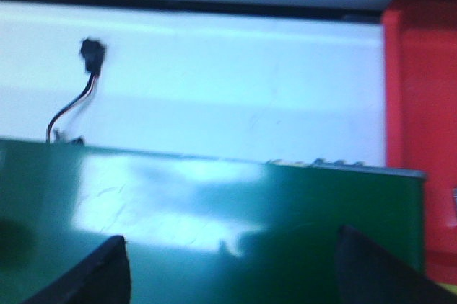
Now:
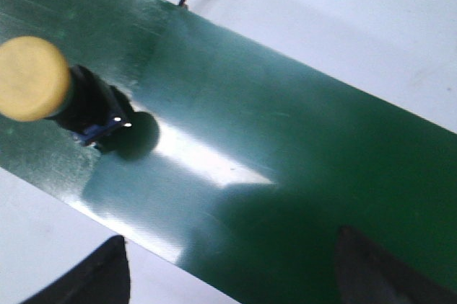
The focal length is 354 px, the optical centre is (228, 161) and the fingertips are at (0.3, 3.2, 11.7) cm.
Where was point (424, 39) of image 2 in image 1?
[247, 91]
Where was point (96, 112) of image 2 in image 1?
out of view
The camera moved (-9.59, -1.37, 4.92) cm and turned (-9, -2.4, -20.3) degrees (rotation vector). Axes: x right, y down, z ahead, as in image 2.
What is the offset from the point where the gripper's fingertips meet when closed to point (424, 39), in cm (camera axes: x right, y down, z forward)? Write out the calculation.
Same point in image 1: (247, 91)
Lens distortion: small
Corrected for the turn = (247, 91) rotated by (9, 2.4, 20.3) degrees = (297, 46)
Parallax in x = 297 - 424 = -127 px
Pixels from centre = 297 - 228 = 69 px
Depth = (focal length * move right - pixels from centre * move ahead) / parallax = (354 * (-9.59) - 69 * 4.92) / (-127) = (-3394.86 - 339.48) / (-127) = -3734.34 / (-127) = 29.4 cm
Right of the camera ≈ 16.1 cm
Down from the camera ≈ -10.0 cm
Offset = (right, down, depth) - fingertips = (16.1, -10.0, 29.4) - (0.3, 3.2, 11.7) = (15.8, -13.2, 17.7) cm
Would the fingertips close on that exact spot? no
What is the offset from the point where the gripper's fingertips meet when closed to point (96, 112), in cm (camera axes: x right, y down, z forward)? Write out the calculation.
Same point in image 1: out of view, so can't triangulate
Depth ≈ 18.1 cm
Right of the camera = (x - centre x) * depth / focal length = (96 - 228) * 18.1 / 354 = -6.7 cm
Down from the camera = (y - centre y) * depth / focal length = (112 - 161) * 18.1 / 354 = -2.5 cm
Offset = (right, down, depth) - fingertips = (-6.7, -2.5, 18.1) - (0.3, 3.2, 11.7) = (-7.0, -5.7, 6.4) cm
Would the fingertips close on that exact spot? no
